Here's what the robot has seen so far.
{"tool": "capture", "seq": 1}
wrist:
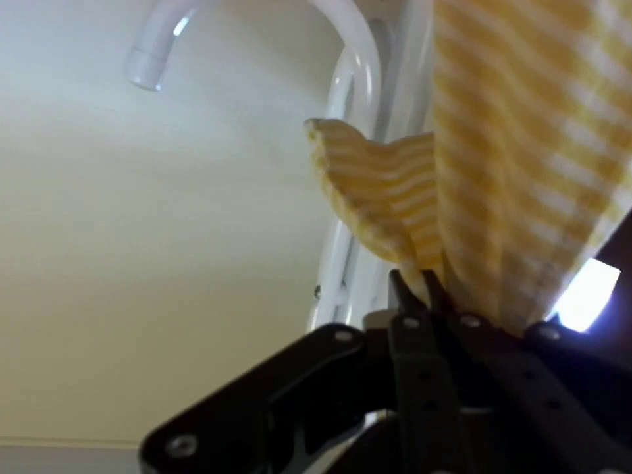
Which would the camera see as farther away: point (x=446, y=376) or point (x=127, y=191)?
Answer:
point (x=127, y=191)
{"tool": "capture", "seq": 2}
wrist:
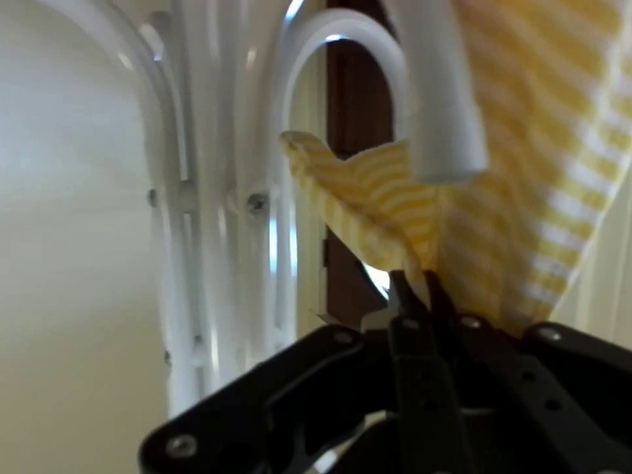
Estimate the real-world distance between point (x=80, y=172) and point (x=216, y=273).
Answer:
1.20 meters
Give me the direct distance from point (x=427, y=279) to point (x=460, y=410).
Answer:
0.07 meters
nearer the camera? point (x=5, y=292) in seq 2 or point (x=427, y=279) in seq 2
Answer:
point (x=427, y=279) in seq 2
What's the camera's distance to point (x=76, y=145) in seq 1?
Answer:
1.27 meters
